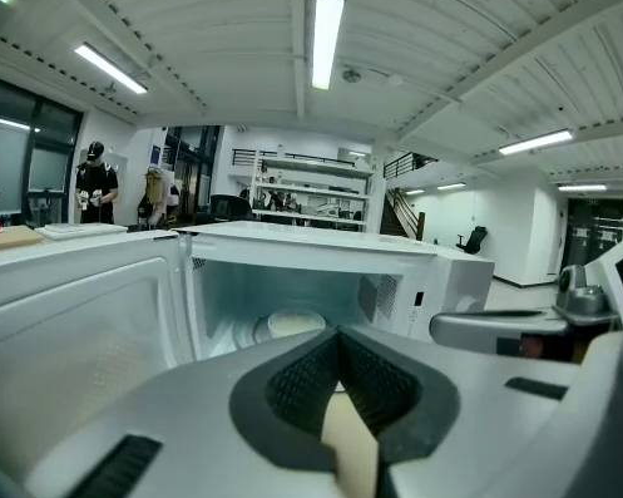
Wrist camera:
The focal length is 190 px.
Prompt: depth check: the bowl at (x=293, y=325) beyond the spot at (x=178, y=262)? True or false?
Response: true

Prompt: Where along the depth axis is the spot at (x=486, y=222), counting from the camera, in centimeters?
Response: approx. 370.6 centimeters

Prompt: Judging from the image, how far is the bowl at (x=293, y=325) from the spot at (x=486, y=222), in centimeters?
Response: approx. 578.5 centimeters

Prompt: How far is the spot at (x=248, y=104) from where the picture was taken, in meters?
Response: approx. 2.779 meters

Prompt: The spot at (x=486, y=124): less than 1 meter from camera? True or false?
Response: false

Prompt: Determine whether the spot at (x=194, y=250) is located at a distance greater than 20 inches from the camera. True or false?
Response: false

